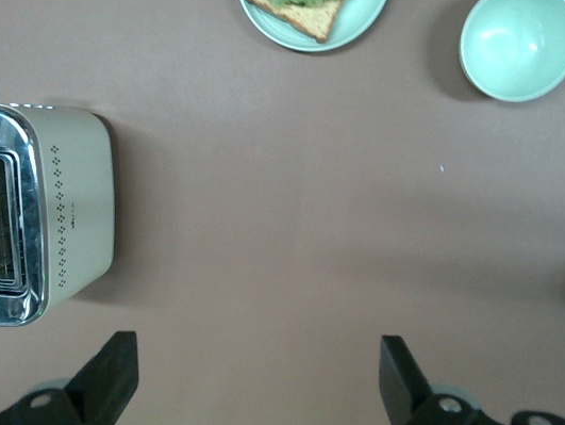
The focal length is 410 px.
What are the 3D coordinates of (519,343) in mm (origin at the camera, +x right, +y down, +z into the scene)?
(350, 193, 605)

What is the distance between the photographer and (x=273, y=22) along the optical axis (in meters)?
0.540

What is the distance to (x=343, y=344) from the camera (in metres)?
0.630

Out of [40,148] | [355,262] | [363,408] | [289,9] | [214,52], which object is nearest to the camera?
[40,148]

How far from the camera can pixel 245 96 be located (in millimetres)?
570

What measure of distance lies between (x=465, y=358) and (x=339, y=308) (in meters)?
0.203

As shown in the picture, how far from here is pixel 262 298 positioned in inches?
24.71

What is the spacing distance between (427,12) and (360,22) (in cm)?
8.9

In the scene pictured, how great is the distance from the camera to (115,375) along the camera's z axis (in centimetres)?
13.5

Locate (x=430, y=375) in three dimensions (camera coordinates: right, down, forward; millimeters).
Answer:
(225, 247, 628)

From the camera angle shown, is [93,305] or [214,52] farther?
[93,305]

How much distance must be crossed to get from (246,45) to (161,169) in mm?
214

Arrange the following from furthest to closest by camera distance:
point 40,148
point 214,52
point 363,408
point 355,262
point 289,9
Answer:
1. point 363,408
2. point 355,262
3. point 214,52
4. point 289,9
5. point 40,148

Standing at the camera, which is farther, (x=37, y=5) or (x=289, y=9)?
(x=37, y=5)

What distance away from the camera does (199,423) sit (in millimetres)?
680

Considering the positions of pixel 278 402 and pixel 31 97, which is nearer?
pixel 31 97

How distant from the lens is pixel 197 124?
0.584 meters

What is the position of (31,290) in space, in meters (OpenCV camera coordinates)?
(-0.282, 0.087, 0.464)

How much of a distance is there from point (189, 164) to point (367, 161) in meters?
0.254

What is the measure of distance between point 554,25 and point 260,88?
373 mm

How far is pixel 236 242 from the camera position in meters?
0.614

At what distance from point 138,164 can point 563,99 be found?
0.592 m

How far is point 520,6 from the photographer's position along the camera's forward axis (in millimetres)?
493
